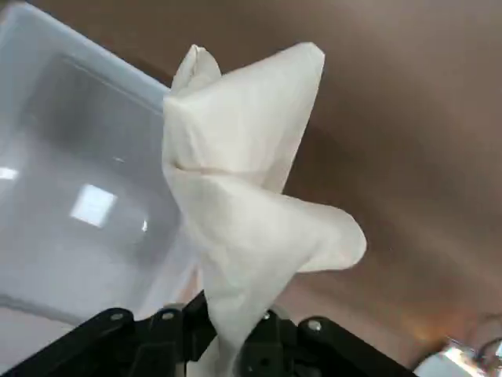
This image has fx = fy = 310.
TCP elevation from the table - 26.8cm.
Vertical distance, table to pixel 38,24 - 8.1cm.
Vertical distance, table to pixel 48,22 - 9.1cm.
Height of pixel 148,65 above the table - 0.0cm.
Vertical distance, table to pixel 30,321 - 2.0cm.
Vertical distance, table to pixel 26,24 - 8.8cm.
